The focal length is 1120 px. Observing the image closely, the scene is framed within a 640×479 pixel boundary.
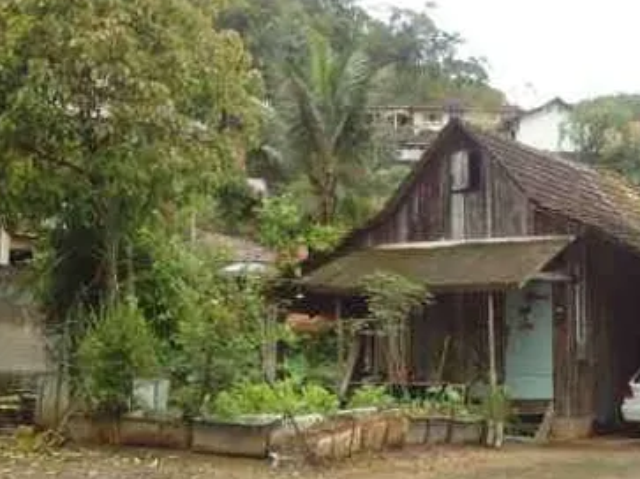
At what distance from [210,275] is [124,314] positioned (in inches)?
112

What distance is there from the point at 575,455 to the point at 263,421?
5073mm

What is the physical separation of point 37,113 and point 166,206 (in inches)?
94.1

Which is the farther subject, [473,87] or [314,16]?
[473,87]

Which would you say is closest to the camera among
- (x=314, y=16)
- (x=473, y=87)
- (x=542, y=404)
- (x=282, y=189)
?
(x=542, y=404)

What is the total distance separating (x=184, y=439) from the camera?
46.1 feet

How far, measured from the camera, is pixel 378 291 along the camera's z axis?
1725 cm

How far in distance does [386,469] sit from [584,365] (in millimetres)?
7123

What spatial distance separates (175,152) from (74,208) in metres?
1.61

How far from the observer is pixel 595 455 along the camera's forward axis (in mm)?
15997

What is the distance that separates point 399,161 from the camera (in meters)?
54.8

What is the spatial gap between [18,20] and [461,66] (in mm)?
62710

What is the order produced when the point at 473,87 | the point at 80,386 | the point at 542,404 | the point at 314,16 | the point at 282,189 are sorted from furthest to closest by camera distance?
the point at 473,87 → the point at 314,16 → the point at 282,189 → the point at 542,404 → the point at 80,386

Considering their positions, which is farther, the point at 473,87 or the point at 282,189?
the point at 473,87

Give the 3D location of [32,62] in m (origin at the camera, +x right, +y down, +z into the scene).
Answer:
(-3.63, -2.25, 14.67)

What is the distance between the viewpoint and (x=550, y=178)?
71.4 feet

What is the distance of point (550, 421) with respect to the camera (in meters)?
18.8

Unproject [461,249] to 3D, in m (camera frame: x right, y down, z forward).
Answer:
(2.61, 0.18, 20.45)

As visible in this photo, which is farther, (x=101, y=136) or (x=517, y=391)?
(x=517, y=391)

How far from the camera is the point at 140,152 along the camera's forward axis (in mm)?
15095

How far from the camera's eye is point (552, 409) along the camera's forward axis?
19.0 metres

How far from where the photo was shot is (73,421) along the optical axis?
14889mm

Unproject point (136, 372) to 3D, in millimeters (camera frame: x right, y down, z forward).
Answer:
(-2279, 1673, 14289)
